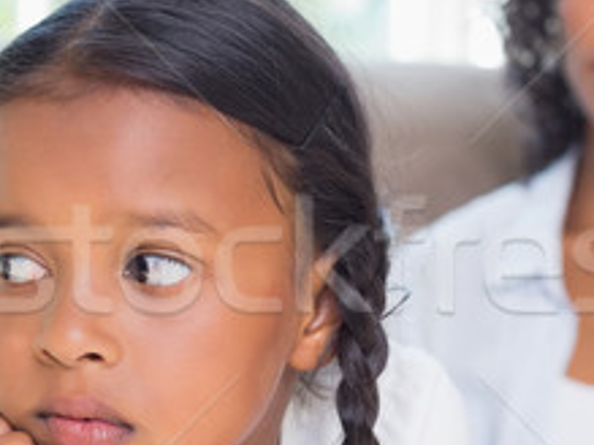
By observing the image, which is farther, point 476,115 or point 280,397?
point 476,115

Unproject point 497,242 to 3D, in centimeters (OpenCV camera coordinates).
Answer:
(18, 2, 140)

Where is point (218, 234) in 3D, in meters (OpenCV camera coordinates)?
(-0.04, 0.01, 0.85)

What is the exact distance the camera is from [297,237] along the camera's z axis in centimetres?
91

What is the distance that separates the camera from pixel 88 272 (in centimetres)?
83

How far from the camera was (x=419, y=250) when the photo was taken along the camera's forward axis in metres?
1.36

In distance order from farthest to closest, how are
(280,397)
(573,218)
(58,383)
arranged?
(573,218)
(280,397)
(58,383)

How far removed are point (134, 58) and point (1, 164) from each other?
0.09 meters

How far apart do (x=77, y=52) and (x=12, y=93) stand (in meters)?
0.05

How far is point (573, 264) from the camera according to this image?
1.42 metres

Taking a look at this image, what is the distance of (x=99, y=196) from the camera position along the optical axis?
0.84 m

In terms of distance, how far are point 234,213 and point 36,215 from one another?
0.34 ft

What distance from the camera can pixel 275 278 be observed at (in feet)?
2.90

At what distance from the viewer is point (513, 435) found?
51.0 inches

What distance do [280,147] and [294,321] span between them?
0.10 m

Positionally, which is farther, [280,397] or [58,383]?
[280,397]

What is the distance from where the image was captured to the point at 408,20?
3.07m

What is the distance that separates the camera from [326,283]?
3.11 ft

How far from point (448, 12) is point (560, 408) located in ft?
5.87

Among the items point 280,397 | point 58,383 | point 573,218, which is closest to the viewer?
point 58,383

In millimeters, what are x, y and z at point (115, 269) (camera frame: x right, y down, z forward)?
(-93, 24, 832)

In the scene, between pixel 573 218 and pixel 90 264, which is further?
pixel 573 218

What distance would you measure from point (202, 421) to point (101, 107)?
0.17 metres
